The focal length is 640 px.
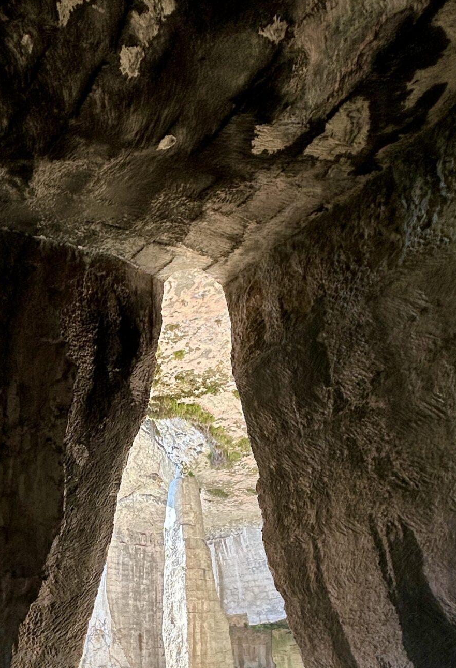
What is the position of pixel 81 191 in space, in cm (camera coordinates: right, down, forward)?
(-77, -74, 330)

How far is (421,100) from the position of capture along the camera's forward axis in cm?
302

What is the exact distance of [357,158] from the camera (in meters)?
3.31

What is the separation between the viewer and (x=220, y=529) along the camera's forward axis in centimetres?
1651

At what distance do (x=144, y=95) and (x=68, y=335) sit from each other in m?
1.42

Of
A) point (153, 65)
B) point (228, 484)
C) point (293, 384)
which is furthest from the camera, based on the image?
point (228, 484)

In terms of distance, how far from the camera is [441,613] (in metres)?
3.05

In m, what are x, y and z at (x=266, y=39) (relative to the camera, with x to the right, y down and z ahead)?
(0.14, -1.17, 2.64)

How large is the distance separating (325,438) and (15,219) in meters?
2.10

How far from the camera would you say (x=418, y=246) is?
3100 millimetres

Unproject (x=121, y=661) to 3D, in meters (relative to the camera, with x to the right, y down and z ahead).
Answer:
(-2.92, 8.97, 16.98)

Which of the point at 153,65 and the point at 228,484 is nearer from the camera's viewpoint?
the point at 153,65

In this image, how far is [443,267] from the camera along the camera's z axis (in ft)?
9.73

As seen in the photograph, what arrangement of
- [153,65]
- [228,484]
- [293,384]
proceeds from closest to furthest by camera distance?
[153,65]
[293,384]
[228,484]

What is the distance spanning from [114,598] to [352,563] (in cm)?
1575

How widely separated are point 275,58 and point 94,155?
926mm

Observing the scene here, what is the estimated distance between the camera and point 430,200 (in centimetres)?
309

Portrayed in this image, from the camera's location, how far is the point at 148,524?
61.5 feet

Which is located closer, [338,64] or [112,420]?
[338,64]

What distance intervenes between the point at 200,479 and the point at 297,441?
1028 cm

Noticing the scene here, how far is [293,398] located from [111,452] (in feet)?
3.75

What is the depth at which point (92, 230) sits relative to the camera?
3649mm
